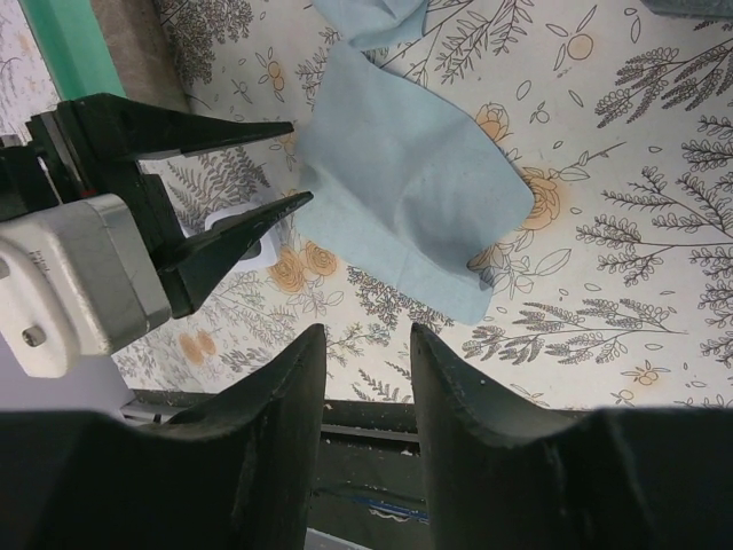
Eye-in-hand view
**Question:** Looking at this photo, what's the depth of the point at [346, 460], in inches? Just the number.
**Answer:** 15.2

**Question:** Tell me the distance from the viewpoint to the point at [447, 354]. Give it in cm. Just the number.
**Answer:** 11.4

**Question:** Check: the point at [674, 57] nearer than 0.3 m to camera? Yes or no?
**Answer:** yes

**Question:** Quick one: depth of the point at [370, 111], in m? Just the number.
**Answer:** 0.237

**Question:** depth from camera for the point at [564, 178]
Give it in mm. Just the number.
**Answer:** 194

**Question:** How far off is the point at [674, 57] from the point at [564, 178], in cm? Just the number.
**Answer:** 5.6

